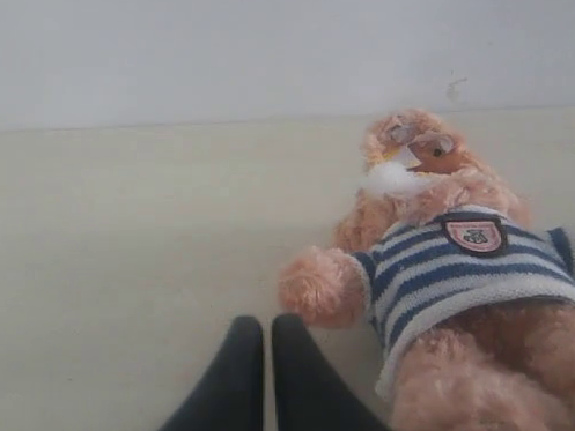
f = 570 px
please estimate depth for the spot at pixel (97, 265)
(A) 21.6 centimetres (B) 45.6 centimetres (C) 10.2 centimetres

B

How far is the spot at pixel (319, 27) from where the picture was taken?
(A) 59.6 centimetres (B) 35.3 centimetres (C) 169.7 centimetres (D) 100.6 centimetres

A

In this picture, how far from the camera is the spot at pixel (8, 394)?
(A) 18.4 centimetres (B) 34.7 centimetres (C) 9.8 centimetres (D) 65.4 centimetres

B

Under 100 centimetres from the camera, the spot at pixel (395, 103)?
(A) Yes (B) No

A

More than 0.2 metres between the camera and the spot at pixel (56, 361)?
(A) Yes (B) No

A

